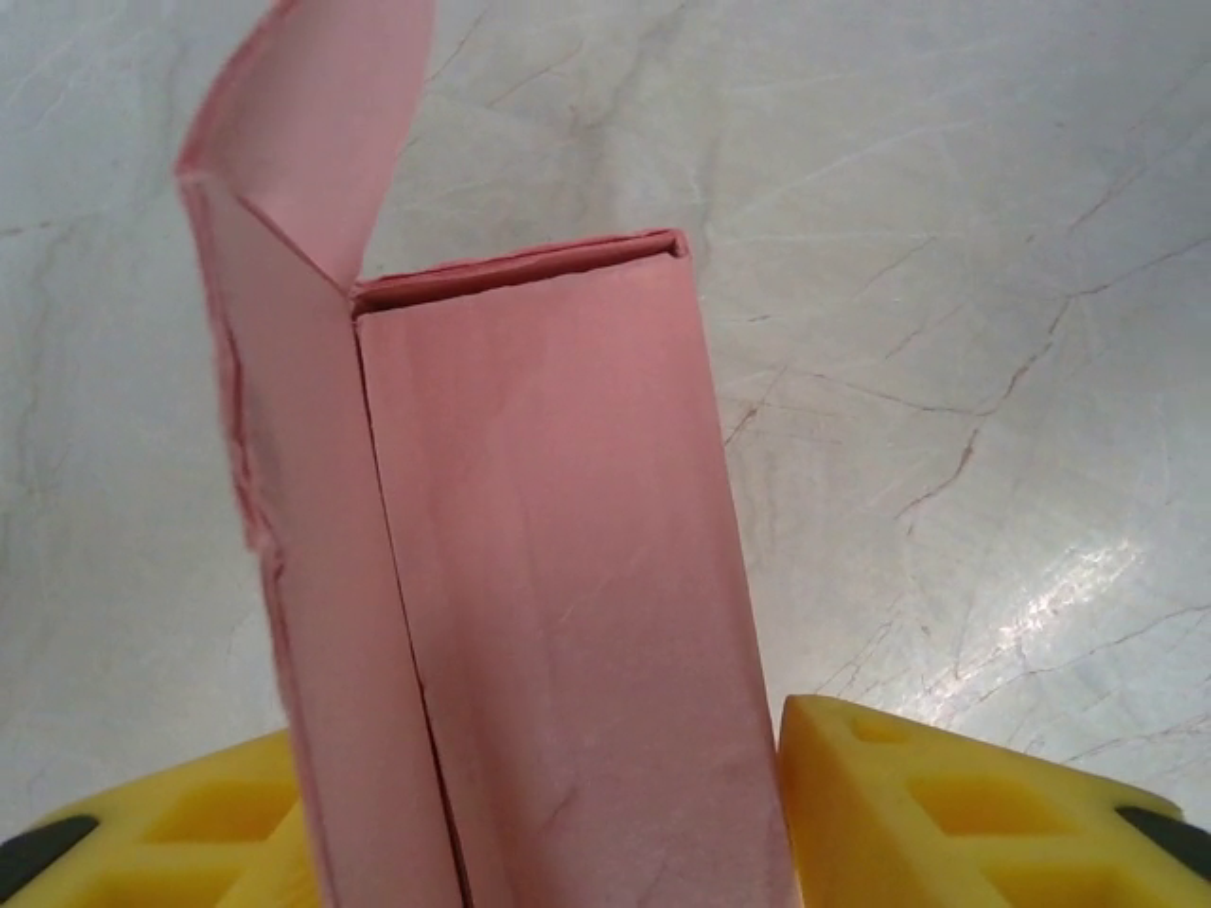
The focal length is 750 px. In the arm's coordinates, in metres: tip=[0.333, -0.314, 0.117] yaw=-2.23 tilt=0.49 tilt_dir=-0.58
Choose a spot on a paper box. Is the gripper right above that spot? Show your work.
Paper box: pixel (477, 453)
Spot straight below the gripper: (600, 737)
Offset right in the picture ≈ -0.011 m
Offset up in the picture ≈ 0.034 m
Picture right, in the arm's axes = (cos(yaw), sin(yaw)) = (cos(-2.23), sin(-2.23)) = (-0.612, -0.790)
Picture up, in the arm's axes = (-sin(yaw), cos(yaw)) = (0.790, -0.612)
Move = offset right · picture right + offset up · picture up = -0.011 · (-0.612, -0.790) + 0.034 · (0.790, -0.612) = (0.034, -0.012) m
Target = tip + move = (0.333, -0.314) + (0.034, -0.012) = (0.367, -0.326) m
Distance to move = √(0.034² + (-0.012)²) = 0.036 m
Lined up (within 0.02 m)? 0.036 ≥ 0.02, so no
